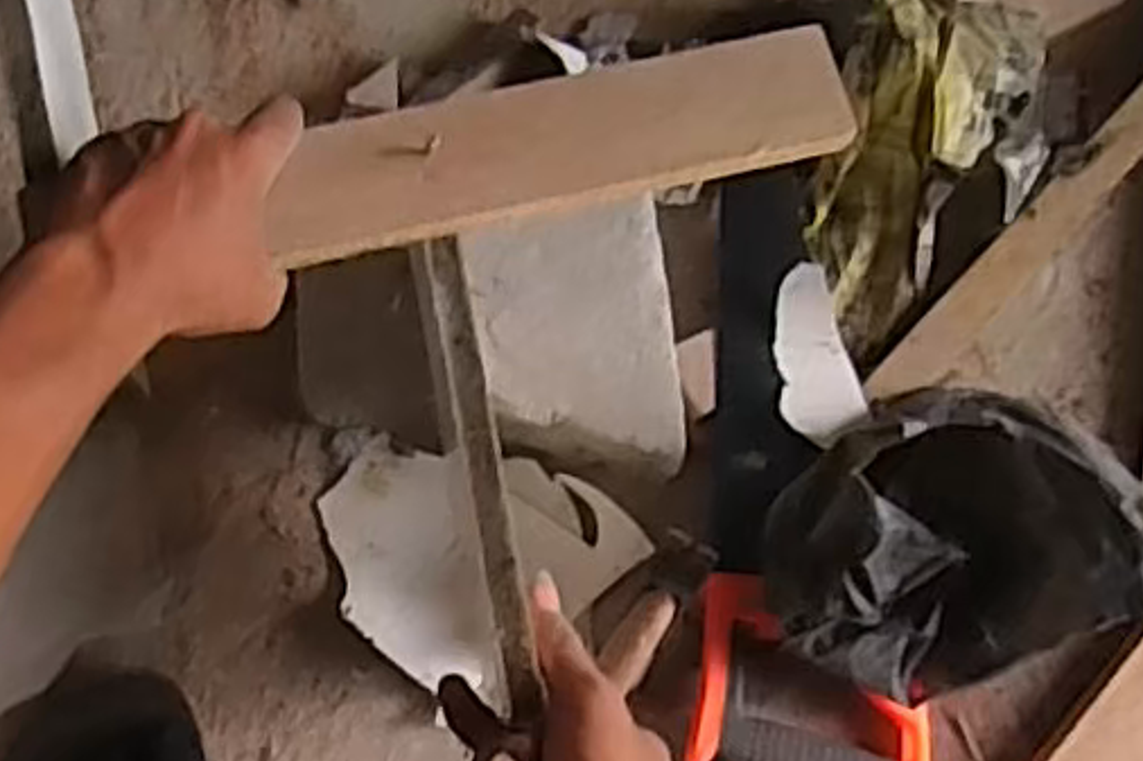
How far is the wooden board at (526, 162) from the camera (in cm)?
54.3
